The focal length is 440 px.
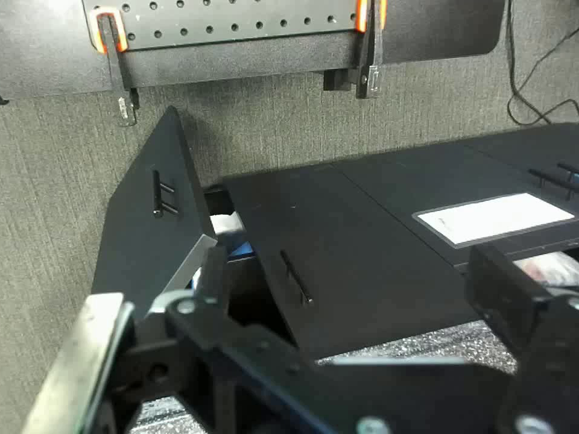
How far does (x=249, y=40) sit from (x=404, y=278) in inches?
19.16

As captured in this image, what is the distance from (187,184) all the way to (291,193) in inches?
22.16

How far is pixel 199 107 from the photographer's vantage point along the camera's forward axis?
1246mm

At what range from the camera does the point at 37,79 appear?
0.427m

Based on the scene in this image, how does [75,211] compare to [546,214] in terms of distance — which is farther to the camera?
[75,211]

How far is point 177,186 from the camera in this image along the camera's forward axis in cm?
68.0

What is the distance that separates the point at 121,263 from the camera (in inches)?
28.26

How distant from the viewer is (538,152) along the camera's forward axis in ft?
4.340

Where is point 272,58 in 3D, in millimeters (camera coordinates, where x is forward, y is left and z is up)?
(482, 19, 172)

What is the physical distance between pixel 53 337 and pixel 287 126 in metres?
1.008

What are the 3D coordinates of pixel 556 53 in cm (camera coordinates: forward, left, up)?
(150.7, -88.4, 54.2)

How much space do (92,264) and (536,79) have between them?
1.573 meters

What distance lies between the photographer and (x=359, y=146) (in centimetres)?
144.4

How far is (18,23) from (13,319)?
1.217m

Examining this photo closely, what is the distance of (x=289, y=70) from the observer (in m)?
0.496

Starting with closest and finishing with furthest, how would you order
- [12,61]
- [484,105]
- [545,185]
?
[12,61] → [545,185] → [484,105]

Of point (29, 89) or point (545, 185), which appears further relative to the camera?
point (545, 185)

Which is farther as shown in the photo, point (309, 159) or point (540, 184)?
point (309, 159)

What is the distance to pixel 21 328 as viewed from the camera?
1358 millimetres

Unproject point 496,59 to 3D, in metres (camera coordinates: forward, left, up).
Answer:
(1.448, -0.662, 0.506)

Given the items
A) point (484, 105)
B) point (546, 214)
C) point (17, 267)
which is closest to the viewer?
point (546, 214)

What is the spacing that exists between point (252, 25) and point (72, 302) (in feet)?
3.992

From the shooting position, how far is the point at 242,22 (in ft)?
1.471
